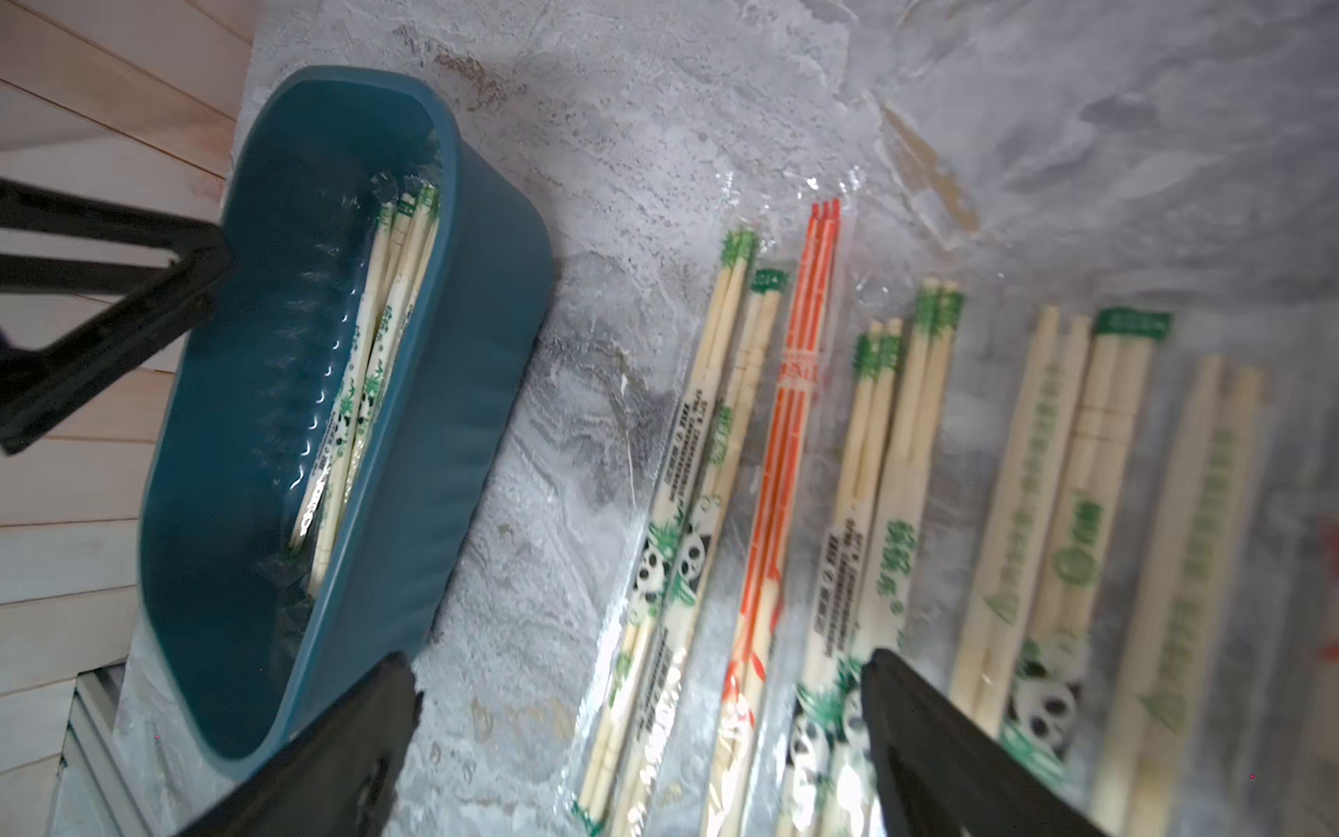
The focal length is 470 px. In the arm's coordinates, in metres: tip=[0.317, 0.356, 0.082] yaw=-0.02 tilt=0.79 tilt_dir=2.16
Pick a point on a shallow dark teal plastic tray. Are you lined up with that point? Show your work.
Shallow dark teal plastic tray: pixel (346, 123)
Spot straight below the gripper: (740, 616)
Offset right in the image ≈ -0.166 m
Offset up in the image ≈ 0.190 m
Image right, in the arm's axes = (cos(yaw), sin(yaw)) = (cos(-0.02), sin(-0.02)) = (1.000, -0.020)
Image up, in the arm's axes = (-sin(yaw), cos(yaw)) = (0.020, 1.000)
Move = offset right × image right + offset up × image up = -0.166 × (1.000, -0.020) + 0.190 × (0.020, 1.000) = (-0.162, 0.193) m
New position = tip + move = (0.317, 0.356) + (-0.162, 0.193) = (0.155, 0.549) m
Distance to move = √((-0.162)² + 0.193²) = 0.252 m
Lined up (within 0.02 m)? 0.252 ≥ 0.02, so no
